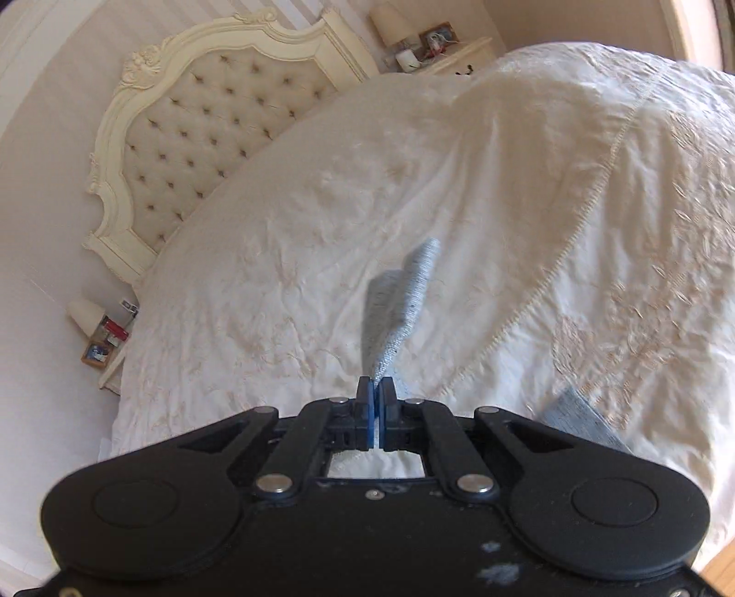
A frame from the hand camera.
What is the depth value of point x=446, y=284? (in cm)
Roughly 46.4 centimeters.
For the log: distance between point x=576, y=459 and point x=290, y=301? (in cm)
Straight line: 63.3 centimeters.
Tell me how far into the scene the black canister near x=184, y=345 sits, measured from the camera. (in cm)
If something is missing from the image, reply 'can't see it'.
can't see it
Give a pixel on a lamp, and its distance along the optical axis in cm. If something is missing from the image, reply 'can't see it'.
x=391, y=23, 140.0 centimeters
